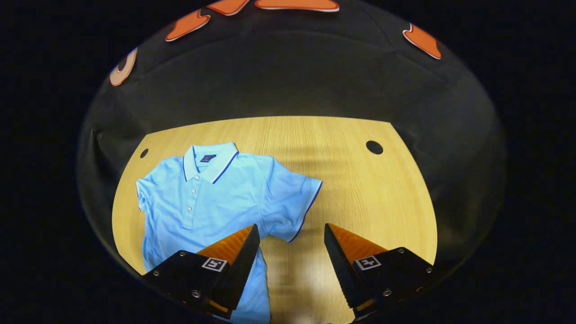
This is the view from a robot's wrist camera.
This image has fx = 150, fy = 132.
- Which of these two is further from the camera: point column 269, row 263, point column 186, row 110? Reply in plain English.
- That's point column 186, row 110.
- in the picture how much farther away point column 307, row 106 is than point column 313, row 167
Reply in plain English.
- That's about 0.077 m.
- Using depth, how far is point column 313, row 167 from point column 307, row 106? Reply in plain English.
- About 0.212 m, straight-line.
- Depth estimate for point column 326, row 272, please. Reply in plain English.
- Close to 0.167 m.
- Point column 170, row 189 — depth? Reply in plain English.
- The camera is 0.259 m from point column 170, row 189.
- Estimate the camera's range to point column 214, row 195. Reply in plain English.
- It's 0.259 m away.
- How far does point column 214, row 195 sit from point column 326, row 272? Reply in plain English.
- I'd say 0.263 m.
